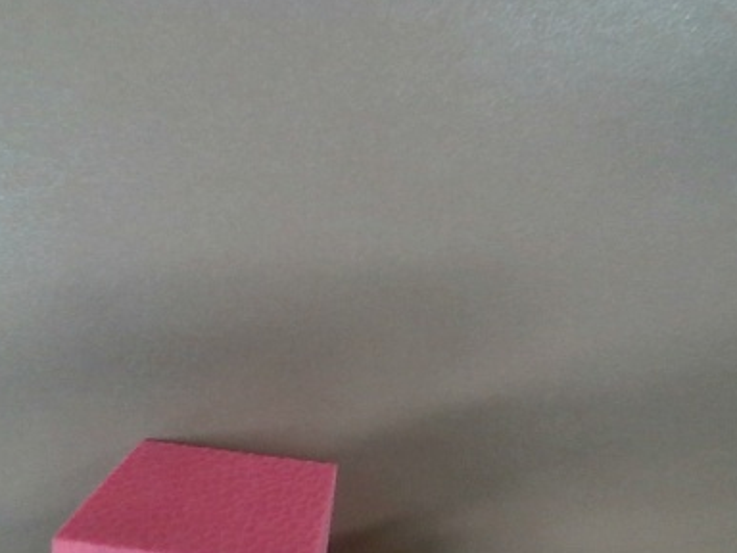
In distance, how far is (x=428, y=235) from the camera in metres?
0.20

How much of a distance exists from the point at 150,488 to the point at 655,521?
144mm

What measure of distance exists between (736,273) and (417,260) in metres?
0.09

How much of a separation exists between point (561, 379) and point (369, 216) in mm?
71

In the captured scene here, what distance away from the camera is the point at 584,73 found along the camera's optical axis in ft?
0.64

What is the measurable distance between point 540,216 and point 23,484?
0.577ft

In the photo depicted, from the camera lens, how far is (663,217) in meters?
0.20

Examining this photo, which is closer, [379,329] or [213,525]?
[213,525]

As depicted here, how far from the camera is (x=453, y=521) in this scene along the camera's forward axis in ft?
0.71

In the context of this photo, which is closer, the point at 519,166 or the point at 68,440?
the point at 519,166

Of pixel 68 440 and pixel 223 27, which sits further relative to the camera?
pixel 68 440

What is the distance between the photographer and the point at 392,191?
0.670ft

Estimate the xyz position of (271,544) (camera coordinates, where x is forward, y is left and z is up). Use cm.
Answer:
(16.9, 2.3, -6.3)

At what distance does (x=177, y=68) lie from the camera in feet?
0.67

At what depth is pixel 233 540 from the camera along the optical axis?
16.9 cm

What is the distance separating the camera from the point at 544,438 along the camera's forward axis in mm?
212

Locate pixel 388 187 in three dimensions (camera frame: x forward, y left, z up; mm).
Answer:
(204, -5, 24)

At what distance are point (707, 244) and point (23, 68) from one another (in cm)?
19.2

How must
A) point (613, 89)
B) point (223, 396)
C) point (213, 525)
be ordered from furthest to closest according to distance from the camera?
point (223, 396) → point (613, 89) → point (213, 525)

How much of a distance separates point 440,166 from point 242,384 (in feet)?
0.28

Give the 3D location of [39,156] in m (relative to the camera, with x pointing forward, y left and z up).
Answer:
(0.209, 0.093, 0.034)

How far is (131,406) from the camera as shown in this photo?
0.22 metres

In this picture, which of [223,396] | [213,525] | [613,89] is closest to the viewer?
[213,525]
